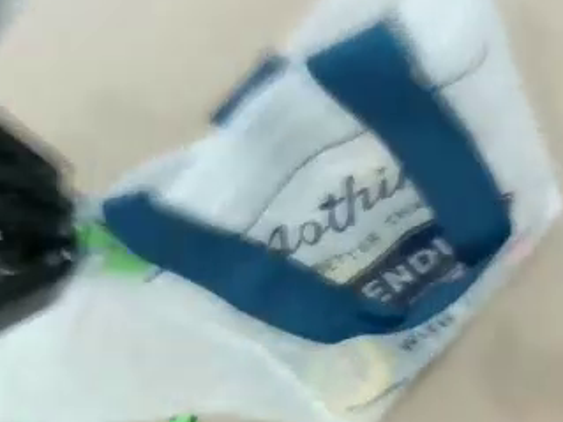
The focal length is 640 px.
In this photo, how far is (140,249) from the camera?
275 millimetres

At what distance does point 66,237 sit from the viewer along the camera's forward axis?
25.9cm

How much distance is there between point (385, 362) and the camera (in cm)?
38.6

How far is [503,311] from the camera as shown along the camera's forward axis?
1.218 feet

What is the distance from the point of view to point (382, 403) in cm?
38.6

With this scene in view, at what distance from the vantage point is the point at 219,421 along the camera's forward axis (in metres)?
0.438
